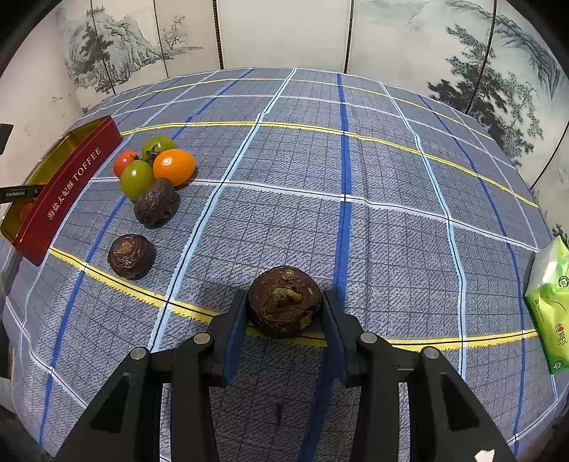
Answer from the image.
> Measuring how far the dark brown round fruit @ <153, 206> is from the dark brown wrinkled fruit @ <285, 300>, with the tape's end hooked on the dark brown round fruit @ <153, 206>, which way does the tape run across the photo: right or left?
right
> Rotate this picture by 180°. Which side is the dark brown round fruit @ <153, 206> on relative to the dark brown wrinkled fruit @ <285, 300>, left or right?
right
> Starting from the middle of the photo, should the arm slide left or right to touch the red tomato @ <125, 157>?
left
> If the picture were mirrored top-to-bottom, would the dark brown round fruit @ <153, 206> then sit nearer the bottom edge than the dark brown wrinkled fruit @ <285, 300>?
yes
